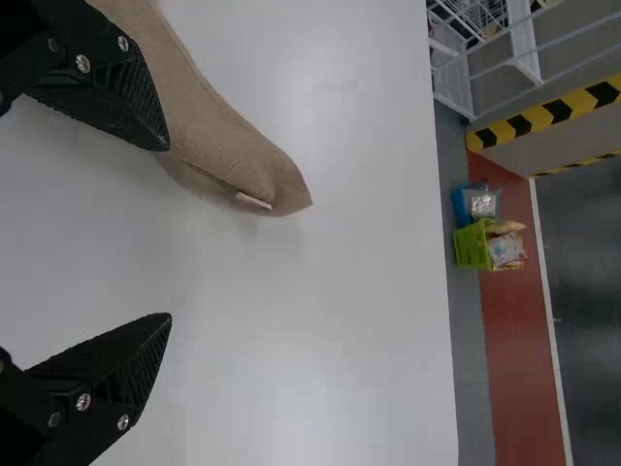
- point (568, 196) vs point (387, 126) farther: point (568, 196)
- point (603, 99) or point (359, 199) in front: point (359, 199)
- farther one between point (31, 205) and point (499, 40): point (499, 40)
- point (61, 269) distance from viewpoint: 23.9 centimeters
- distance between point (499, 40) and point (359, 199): 225.3 centimeters
